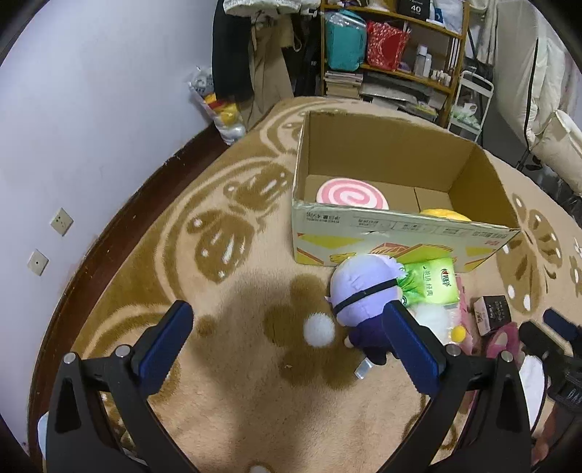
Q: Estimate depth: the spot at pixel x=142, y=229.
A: Approx. 37.1 inches
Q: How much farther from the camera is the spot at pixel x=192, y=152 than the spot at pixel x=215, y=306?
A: Approx. 34.4 inches
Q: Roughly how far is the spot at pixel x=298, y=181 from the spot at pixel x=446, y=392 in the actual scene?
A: Approx. 6.9 inches
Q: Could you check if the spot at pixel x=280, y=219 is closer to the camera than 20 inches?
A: Yep
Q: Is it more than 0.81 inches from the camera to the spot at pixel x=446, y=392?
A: Yep
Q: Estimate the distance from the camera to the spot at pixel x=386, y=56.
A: Approx. 28.2 inches
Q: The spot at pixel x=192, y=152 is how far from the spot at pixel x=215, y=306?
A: Approx. 44.2 inches
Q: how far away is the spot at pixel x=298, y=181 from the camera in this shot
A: Approx. 7.3 inches
